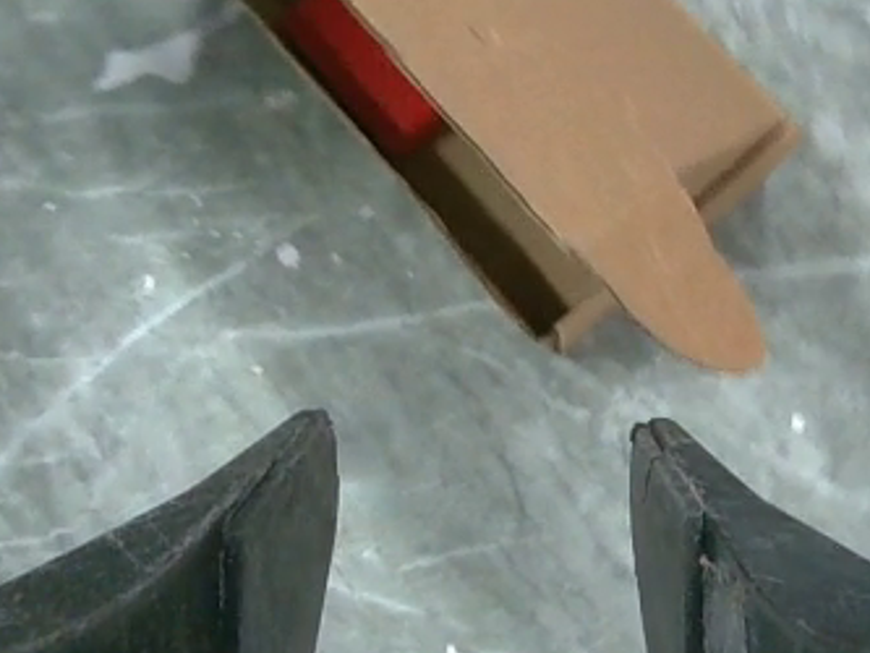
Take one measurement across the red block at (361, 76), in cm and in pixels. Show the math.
Physical size: about 6.0 cm
Edge pixels: (299, 3), (421, 145)
Size in pixels = sqrt((421 - 299)^2 + (145 - 3)^2) = 187 px
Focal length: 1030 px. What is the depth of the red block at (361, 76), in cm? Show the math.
Distance = focal length * physical size / size in pixels = 1030 * 6.0 / 187 = 33.0 cm
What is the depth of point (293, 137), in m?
0.340
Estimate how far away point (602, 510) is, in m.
0.321
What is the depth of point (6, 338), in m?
0.334
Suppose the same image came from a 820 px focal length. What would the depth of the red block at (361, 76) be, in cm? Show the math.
Distance = focal length * physical size / size in pixels = 820 * 6.0 / 187 = 26.3 cm
